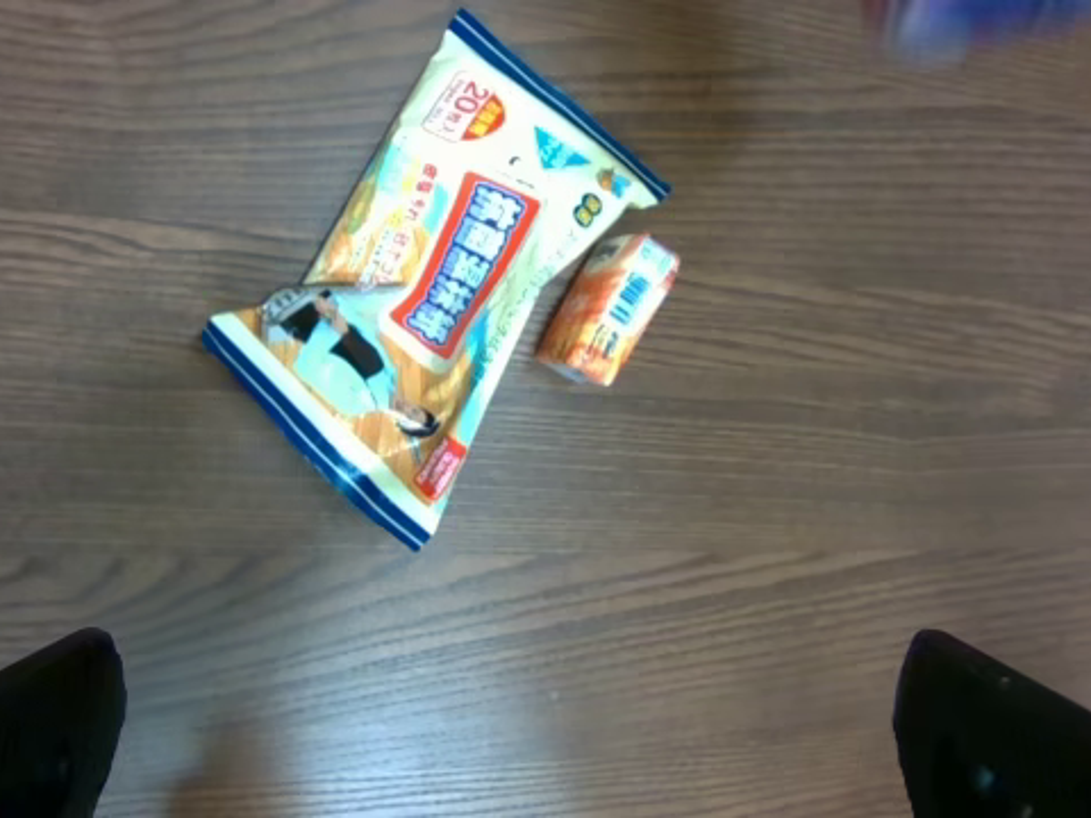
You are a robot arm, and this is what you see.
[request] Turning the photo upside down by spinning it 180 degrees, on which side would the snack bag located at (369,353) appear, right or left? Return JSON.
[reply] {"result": "right"}
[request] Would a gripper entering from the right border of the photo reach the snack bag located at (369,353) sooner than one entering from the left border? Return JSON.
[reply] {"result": "no"}
